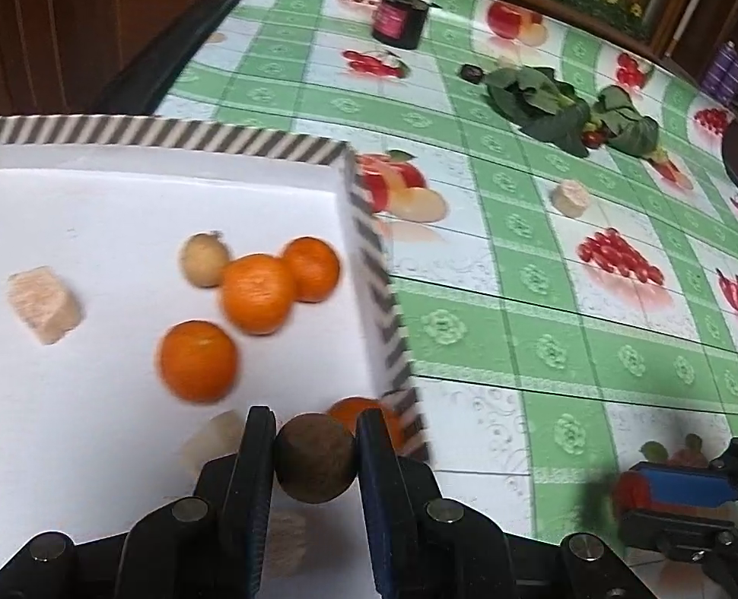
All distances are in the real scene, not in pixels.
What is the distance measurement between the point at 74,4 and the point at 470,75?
3.908 feet

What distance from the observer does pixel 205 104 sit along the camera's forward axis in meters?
0.313

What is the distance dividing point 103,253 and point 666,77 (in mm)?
759

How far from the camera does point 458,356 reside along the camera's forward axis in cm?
23.1

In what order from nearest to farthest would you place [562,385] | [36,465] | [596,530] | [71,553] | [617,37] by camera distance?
[71,553]
[36,465]
[596,530]
[562,385]
[617,37]

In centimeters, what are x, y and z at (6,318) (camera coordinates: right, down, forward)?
(-15.8, 0.8, 16.1)

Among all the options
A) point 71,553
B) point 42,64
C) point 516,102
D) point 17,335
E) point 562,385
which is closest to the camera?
point 71,553

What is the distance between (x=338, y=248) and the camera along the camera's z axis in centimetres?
25.1

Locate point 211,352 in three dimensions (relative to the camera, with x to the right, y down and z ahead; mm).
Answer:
(-57, 19, 163)

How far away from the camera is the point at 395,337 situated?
0.617ft

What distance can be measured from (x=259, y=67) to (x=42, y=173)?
22.4 cm

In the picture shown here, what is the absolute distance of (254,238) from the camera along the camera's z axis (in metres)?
0.235

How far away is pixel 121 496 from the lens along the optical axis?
0.141 metres

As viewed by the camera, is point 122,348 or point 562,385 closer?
point 122,348

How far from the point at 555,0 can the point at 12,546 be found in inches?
61.91

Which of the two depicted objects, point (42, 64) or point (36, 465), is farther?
point (42, 64)

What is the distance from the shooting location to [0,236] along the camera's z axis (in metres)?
0.181

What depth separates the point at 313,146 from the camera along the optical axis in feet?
0.823

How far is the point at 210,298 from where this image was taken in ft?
0.672

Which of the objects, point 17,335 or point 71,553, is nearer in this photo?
point 71,553

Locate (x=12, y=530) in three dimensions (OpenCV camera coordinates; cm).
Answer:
(-12.5, 8.4, 11.6)

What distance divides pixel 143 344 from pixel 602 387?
0.792 ft

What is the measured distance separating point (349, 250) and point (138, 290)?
0.108m
